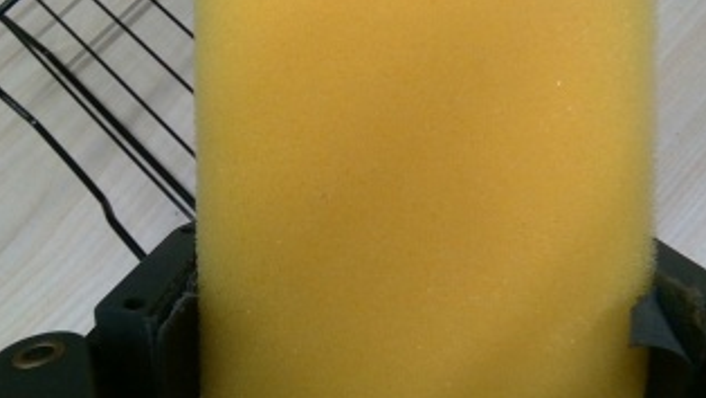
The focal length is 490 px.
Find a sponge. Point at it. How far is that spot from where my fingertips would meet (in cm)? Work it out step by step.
Where the fingertips would meet: pixel (408, 250), depth ≈ 11.2 cm
Sponge: pixel (426, 212), depth ≈ 7.2 cm
Ahead = object depth - fingertip depth = 7.2 - 11.2 = -4.0 cm
Right of the fingertips ≈ -0.1 cm
Down from the fingertips ≈ -0.8 cm
Straight-line distance = sqrt(ahead^2 + right^2 + down^2) = sqrt((-4.0)^2 + (-0.1)^2 + (-0.8)^2) = 4.1 cm
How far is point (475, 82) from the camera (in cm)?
7.1
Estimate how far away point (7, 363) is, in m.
0.062
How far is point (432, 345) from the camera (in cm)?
7.3
